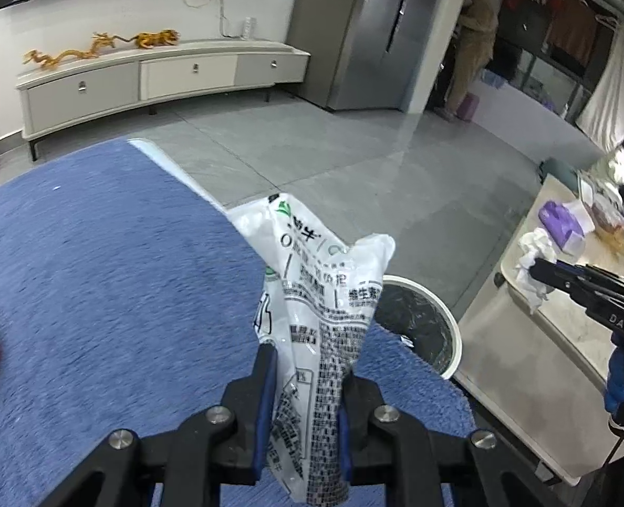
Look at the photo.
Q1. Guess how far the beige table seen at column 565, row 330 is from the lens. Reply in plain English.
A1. Somewhere near 43.5 centimetres.

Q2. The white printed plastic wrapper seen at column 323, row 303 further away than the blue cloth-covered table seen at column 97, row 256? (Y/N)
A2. N.

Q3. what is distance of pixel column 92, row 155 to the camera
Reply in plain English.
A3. I'd say 38.1 centimetres.

